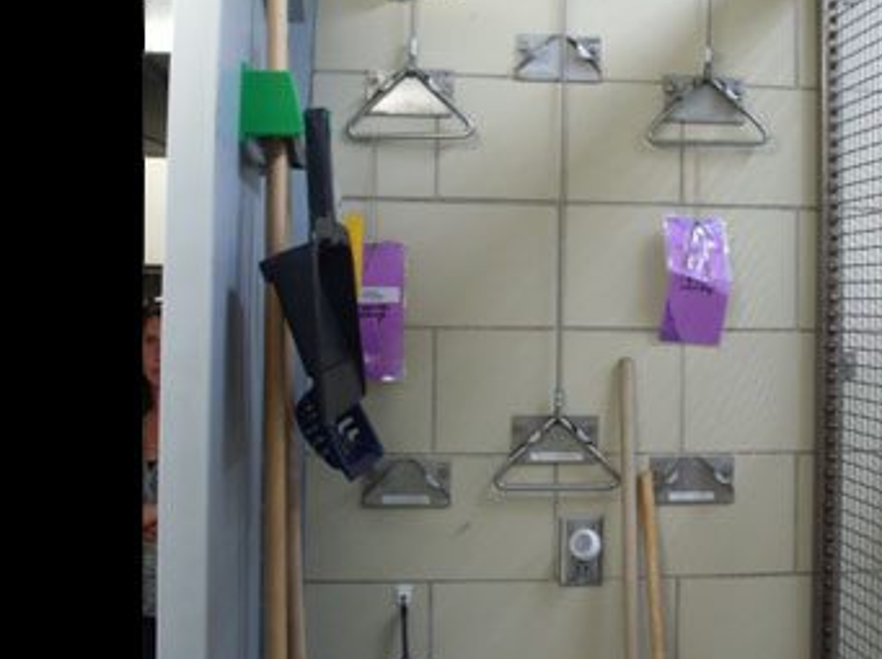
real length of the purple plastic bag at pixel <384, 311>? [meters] ~0.23 metres
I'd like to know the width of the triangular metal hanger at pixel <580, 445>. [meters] ~0.18 metres
